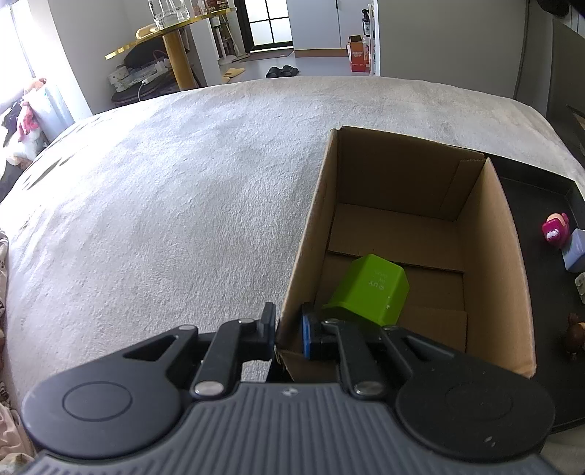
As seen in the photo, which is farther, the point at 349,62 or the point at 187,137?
the point at 349,62

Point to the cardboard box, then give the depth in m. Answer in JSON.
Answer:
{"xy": [310, 234], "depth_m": 0.159}

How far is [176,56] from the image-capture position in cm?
76.9

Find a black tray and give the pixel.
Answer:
[541, 189]

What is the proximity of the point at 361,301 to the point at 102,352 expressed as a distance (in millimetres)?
258

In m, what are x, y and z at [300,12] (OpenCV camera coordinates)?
(0.095, -2.015, 1.725)

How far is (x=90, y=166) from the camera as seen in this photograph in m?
0.492

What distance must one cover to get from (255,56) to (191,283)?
9.446ft

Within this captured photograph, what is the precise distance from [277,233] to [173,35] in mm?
951

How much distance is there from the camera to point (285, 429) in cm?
4.6

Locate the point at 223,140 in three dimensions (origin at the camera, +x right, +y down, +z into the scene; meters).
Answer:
(-0.111, -0.175, 0.426)

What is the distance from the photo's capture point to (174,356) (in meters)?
0.068

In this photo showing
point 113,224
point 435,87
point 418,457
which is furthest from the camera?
point 435,87

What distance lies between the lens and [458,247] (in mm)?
226

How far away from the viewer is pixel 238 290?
241 mm

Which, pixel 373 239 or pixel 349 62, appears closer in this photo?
pixel 373 239

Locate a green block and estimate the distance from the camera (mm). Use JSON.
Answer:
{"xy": [369, 290], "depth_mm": 163}

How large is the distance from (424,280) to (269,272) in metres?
0.140

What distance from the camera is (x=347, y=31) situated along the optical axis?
177.5 cm

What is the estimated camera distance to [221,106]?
1.772 ft
